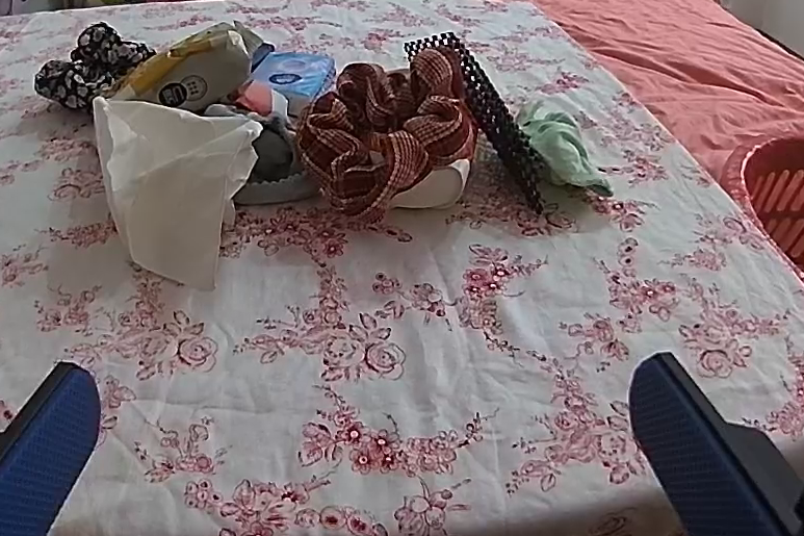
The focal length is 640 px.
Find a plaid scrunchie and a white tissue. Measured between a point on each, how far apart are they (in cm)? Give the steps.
Plaid scrunchie: at (379, 131), depth ≈ 32.2 cm
White tissue: at (176, 169), depth ≈ 28.3 cm
Offset in the image plane ≈ 9.4 cm
Depth offset = 32.2 - 28.3 = 3.9 cm
Total distance = √(offset in the image plane² + depth offset²) = √(9.4² + 3.9²) = 10.2 cm
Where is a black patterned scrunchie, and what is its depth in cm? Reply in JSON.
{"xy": [101, 56], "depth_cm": 42.5}
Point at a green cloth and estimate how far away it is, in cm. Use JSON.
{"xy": [552, 131], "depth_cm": 35.0}
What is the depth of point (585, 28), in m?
1.494
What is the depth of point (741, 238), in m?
0.330
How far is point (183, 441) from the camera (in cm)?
21.1
